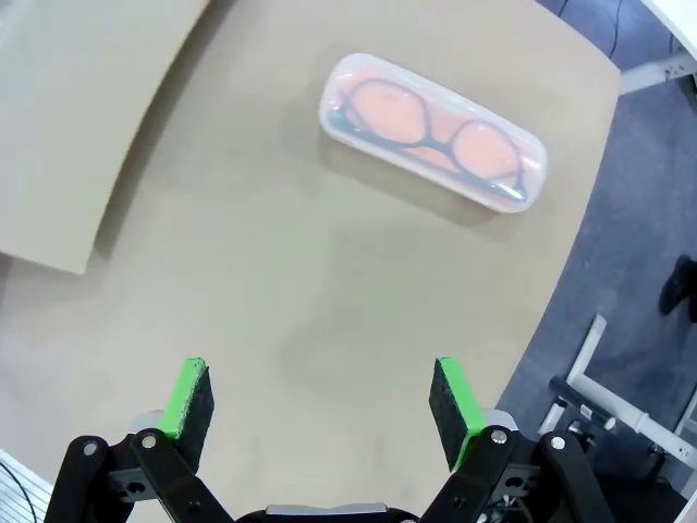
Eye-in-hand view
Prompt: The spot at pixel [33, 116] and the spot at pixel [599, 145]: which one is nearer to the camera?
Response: the spot at pixel [33, 116]

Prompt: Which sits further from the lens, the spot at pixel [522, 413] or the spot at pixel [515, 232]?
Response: the spot at pixel [522, 413]

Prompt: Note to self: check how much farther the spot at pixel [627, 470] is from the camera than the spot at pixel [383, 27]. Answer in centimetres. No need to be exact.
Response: 111 centimetres

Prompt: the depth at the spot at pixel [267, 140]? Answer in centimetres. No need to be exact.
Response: 26 centimetres

